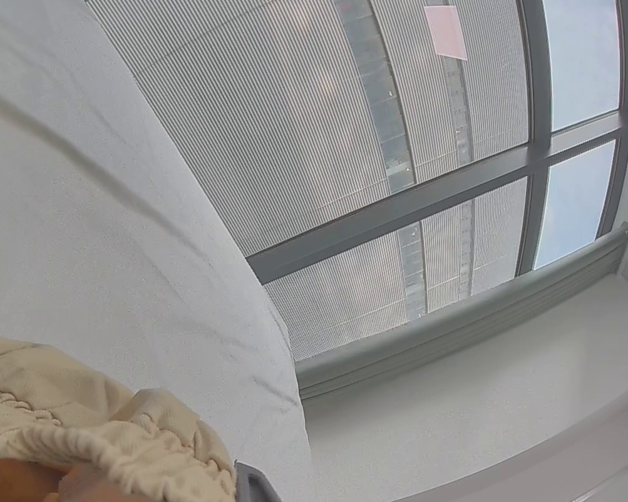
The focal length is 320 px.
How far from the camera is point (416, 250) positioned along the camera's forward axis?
170.6 centimetres

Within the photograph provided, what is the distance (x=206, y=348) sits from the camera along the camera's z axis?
1.915ft

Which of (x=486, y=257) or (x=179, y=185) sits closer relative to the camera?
(x=179, y=185)

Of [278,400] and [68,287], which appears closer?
[68,287]

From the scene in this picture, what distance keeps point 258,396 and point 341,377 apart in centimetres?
127.6

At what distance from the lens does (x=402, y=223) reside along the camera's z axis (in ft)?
5.104

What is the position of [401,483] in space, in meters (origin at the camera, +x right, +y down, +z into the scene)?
(0.585, 1.302, 1.632)

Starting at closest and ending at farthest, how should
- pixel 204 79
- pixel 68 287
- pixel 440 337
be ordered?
pixel 68 287 → pixel 204 79 → pixel 440 337

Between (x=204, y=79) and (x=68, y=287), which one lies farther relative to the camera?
(x=204, y=79)

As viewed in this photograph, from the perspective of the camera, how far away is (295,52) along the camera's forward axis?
1.118 meters

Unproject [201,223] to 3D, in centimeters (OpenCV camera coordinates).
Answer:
(-33.1, -9.0, 94.0)

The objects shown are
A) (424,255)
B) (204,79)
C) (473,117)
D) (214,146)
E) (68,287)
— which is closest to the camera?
(68,287)

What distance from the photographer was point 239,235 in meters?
1.507

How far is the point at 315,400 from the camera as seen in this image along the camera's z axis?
2016 mm

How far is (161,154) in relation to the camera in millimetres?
821

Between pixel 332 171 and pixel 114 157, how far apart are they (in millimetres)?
1049

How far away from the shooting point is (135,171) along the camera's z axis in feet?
1.949

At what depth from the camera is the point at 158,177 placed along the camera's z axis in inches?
28.35

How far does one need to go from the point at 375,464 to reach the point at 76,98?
2167 millimetres

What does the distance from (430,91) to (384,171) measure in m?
0.402

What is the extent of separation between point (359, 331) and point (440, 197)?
0.889 meters

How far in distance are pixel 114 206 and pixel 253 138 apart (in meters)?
0.897

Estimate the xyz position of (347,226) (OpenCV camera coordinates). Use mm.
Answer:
(156, -116, 1565)
